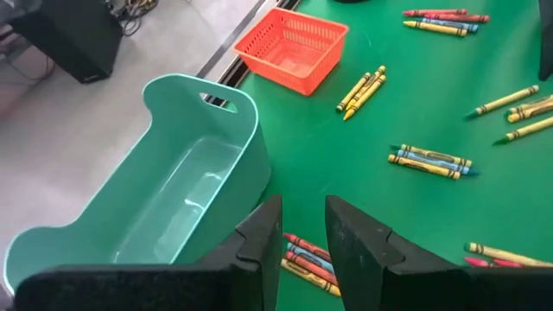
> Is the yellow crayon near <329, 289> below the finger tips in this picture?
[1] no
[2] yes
[2]
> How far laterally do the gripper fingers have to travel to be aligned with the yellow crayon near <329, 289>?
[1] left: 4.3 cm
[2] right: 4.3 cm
[2]
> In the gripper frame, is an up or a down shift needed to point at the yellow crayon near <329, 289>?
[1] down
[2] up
[1]
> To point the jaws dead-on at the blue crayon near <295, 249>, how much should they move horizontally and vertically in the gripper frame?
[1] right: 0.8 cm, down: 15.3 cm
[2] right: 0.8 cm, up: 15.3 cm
[1]
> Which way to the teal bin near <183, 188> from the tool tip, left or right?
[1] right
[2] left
[2]
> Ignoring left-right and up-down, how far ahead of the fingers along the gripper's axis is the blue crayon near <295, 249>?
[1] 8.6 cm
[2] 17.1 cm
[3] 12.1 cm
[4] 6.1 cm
[2]
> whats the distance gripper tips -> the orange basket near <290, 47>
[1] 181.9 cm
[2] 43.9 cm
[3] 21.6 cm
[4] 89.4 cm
[2]
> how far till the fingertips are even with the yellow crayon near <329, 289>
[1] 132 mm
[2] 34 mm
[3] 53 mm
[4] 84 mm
[1]
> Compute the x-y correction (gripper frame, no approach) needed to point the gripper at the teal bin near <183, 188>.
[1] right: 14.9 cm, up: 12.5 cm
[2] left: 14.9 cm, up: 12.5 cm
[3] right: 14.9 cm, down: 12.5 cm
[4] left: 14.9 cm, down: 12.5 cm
[4]
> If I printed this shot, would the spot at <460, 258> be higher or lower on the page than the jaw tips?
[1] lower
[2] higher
[1]
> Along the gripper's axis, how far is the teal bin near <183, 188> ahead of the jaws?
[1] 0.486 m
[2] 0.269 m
[2]
